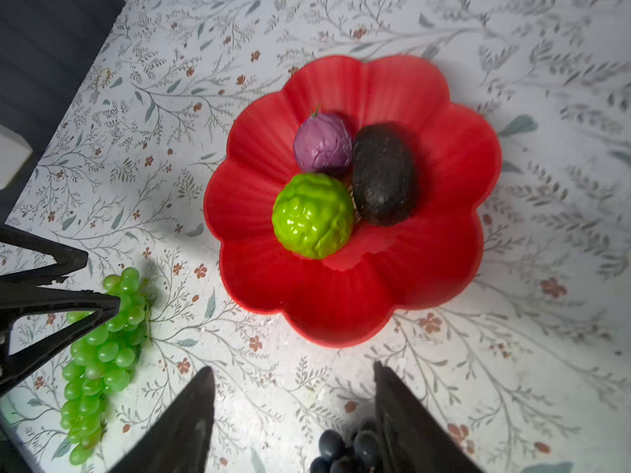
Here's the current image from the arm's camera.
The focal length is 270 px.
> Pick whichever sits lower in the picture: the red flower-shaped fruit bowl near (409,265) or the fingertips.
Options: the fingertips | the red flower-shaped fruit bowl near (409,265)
the fingertips
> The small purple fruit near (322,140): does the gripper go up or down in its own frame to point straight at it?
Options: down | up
up
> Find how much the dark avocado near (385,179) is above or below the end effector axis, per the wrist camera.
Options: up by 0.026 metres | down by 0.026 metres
up by 0.026 metres
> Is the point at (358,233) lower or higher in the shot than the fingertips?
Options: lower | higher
higher
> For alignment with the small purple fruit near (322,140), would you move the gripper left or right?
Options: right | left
right
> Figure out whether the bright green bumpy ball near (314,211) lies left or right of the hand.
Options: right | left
right
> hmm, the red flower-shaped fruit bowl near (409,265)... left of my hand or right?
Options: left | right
right
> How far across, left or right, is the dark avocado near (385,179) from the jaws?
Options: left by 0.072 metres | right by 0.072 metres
right by 0.072 metres
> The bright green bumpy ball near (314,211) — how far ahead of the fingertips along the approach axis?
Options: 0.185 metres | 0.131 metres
0.131 metres
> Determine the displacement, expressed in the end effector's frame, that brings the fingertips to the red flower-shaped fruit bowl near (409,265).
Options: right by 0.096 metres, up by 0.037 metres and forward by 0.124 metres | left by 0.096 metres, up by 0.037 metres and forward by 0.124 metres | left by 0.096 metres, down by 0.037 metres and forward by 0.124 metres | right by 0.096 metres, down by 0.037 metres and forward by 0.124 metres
right by 0.096 metres, down by 0.037 metres and forward by 0.124 metres
